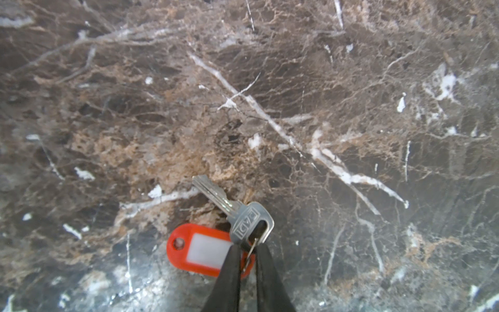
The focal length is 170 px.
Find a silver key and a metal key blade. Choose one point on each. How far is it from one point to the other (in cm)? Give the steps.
Silver key: at (245, 216), depth ≈ 9.6 cm
Metal key blade: at (212, 191), depth ≈ 9.9 cm
Offset across the image ≈ 2.2 cm
Depth offset = 9.9 - 9.6 = 0.3 cm
Distance = sqrt(offset across the image^2 + depth offset^2) = sqrt(2.2^2 + 0.3^2) = 2.2 cm
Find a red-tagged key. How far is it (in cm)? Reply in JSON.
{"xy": [198, 245], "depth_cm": 9.4}
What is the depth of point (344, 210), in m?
0.114
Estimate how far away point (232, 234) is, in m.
0.094
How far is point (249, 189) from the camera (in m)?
0.104
